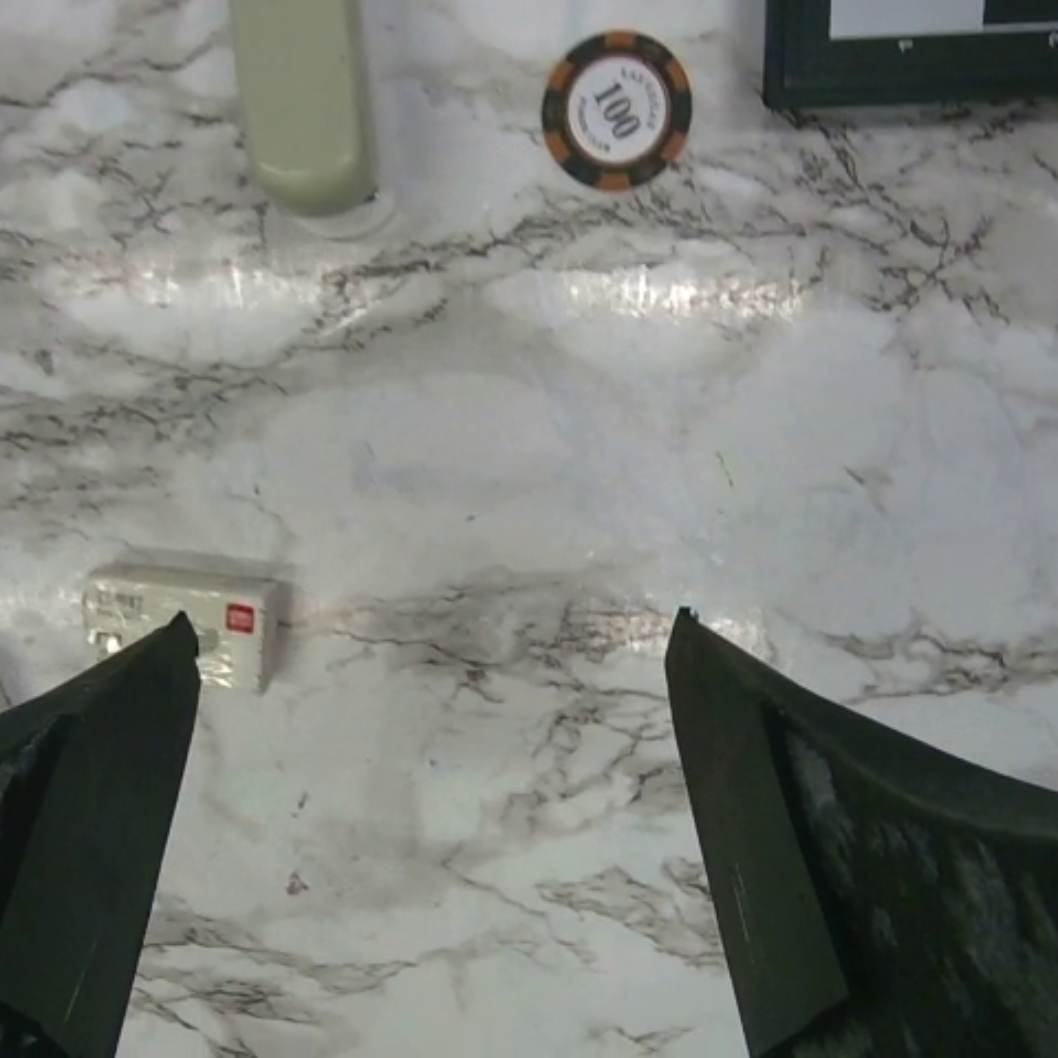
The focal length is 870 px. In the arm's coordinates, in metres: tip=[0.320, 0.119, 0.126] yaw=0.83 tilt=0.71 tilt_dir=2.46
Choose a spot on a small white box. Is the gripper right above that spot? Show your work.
Small white box: at (131, 600)
Spot straight below the gripper: (465, 538)
Gap right in the image ≈ -0.096 m
Gap up in the image ≈ -0.015 m
Image right, in the arm's axes = (cos(yaw), sin(yaw)) = (cos(0.83), sin(0.83)) = (0.675, 0.738)
Image up, in the arm's axes = (-sin(yaw), cos(yaw)) = (-0.738, 0.675)
Move = gap right * image right + gap up * image up = -0.096 * (0.675, 0.738) + (-0.015) * (-0.738, 0.675) = (-0.054, -0.081) m
Target = tip + move = (0.320, 0.119) + (-0.054, -0.081) = (0.266, 0.038) m
Distance to move = sqrt((-0.054)^2 + (-0.081)^2) = 0.097 m
Lined up (within 0.02 m)? 0.097 >= 0.02, so no
